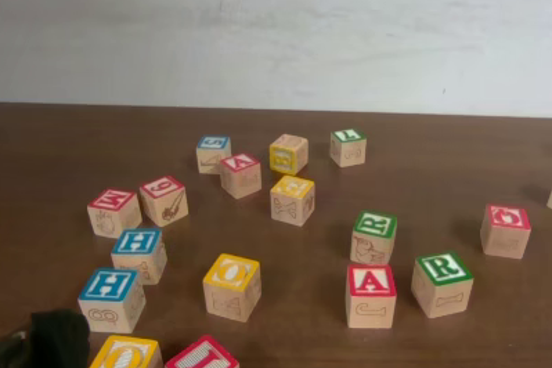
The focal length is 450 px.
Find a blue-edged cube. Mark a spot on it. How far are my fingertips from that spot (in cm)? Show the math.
Where the fingertips would meet: pixel (304, 329), depth ≈ 9.5 cm
Blue-edged cube: pixel (112, 296), depth ≈ 28.6 cm
Forward = object depth - fingertip depth = 28.6 - 9.5 = 19.1 cm
Right of the fingertips ≈ -12.5 cm
Down from the fingertips ≈ 4.7 cm
Total distance = √(forward² + right² + down²) = √(19.1² + (-12.5)² + 4.7²) = 23.3 cm
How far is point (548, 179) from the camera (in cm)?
47.3
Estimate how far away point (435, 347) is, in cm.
29.2
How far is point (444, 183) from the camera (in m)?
0.465
